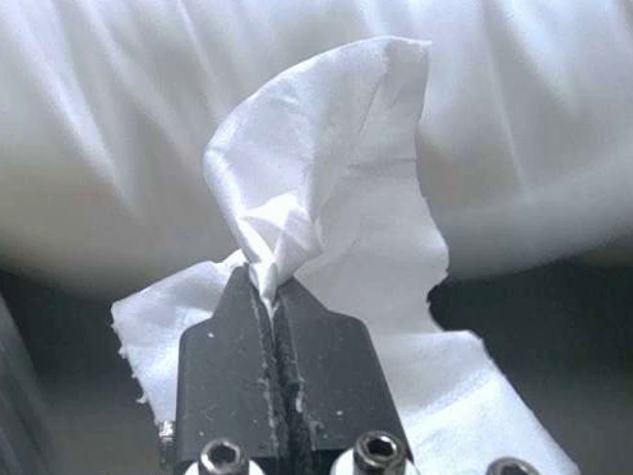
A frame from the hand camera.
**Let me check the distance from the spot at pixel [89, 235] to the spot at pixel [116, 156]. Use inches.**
2.5 in

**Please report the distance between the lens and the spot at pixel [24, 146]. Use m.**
0.437 m

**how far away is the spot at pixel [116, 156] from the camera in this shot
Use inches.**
18.6 in

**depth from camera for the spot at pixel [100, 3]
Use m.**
0.456 m

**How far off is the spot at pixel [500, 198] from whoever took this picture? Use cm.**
56.2 cm

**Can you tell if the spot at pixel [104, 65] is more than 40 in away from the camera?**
No

